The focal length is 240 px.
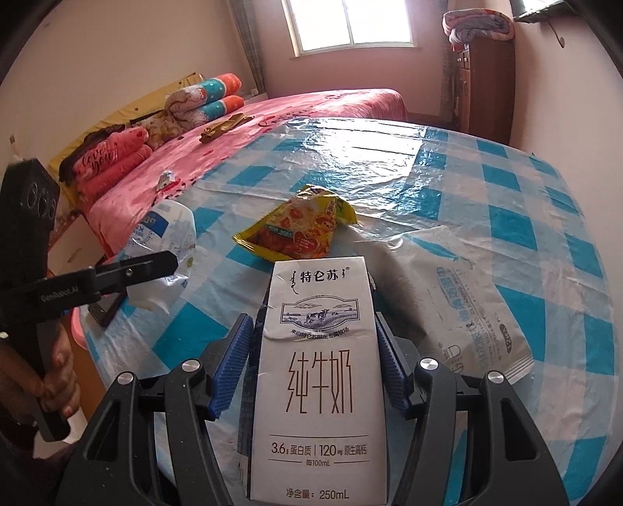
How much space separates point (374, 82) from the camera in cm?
207.7

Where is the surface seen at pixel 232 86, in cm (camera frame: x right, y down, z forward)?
(-78.5, -165.7, 179.6)

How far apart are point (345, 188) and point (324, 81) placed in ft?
9.416

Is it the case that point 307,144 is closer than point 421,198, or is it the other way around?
point 421,198

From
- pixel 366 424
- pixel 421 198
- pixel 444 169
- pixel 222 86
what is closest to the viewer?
pixel 366 424

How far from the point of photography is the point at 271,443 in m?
0.069

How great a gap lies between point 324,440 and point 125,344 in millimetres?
208

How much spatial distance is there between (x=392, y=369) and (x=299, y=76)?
10.624 feet

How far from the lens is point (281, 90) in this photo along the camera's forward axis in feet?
8.452

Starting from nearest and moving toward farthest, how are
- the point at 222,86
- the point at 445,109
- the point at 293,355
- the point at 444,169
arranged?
the point at 293,355 < the point at 444,169 < the point at 222,86 < the point at 445,109

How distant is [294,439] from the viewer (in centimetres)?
7.0

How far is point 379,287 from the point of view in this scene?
149 mm

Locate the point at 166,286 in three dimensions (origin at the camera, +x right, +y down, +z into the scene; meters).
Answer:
(-0.111, 0.022, 0.155)

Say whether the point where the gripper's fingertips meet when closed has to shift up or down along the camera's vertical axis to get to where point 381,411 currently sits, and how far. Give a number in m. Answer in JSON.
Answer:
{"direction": "down", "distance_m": 0.023}

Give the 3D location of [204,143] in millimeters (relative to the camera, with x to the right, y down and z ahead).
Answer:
(-577, -604, 1074)

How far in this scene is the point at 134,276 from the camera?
129 mm

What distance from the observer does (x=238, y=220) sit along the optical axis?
0.257 metres

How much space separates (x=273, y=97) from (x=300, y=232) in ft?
10.932

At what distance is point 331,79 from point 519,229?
2922 mm

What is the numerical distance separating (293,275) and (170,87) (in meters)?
2.865

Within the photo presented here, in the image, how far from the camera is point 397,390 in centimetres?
7.2

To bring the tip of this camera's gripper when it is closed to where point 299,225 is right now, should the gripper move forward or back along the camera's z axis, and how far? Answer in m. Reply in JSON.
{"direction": "forward", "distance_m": 0.066}

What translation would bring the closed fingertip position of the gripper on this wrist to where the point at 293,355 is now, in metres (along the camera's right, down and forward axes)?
(-0.010, 0.005, -0.033)

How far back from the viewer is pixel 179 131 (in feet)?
5.411

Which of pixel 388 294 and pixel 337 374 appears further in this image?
pixel 388 294

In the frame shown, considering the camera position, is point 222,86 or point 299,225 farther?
point 222,86

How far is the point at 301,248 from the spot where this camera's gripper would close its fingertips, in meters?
0.077
